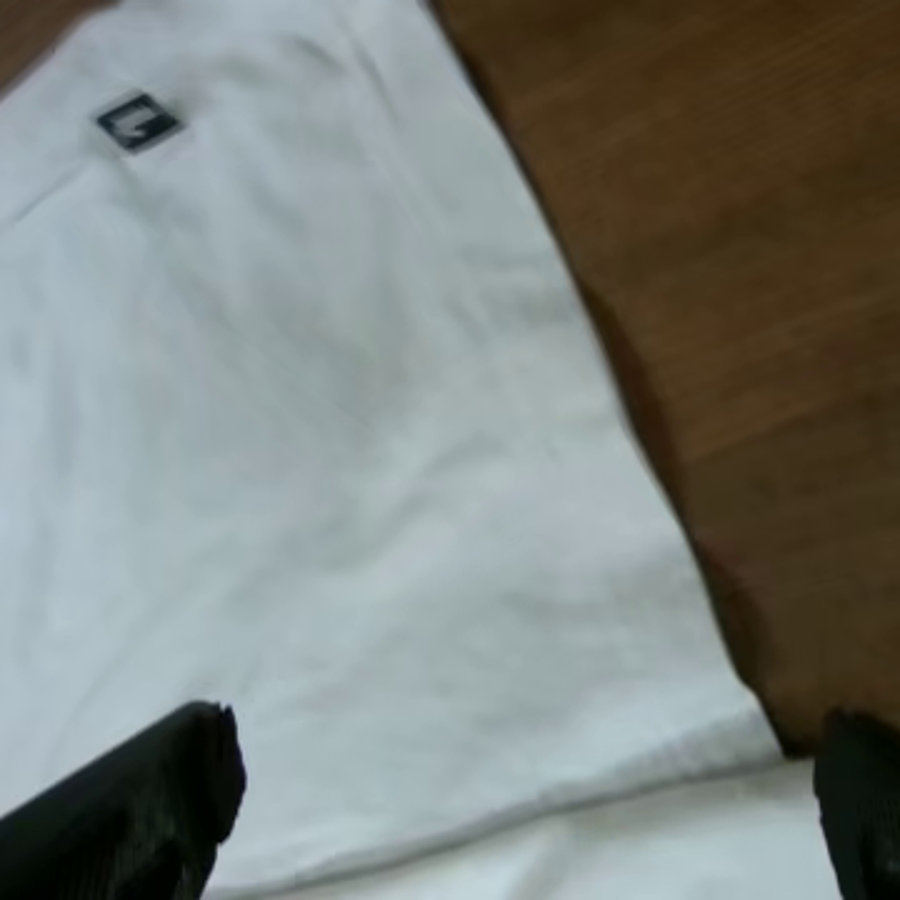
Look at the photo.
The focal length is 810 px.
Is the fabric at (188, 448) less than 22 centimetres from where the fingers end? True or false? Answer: true
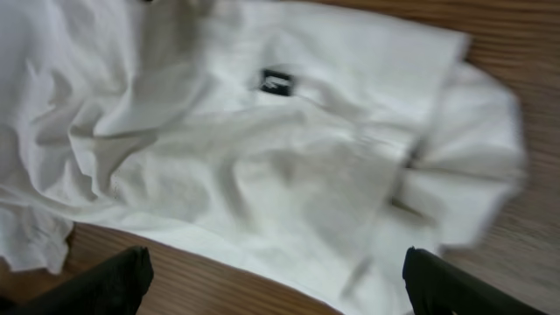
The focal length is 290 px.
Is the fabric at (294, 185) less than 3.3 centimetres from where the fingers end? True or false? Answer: false
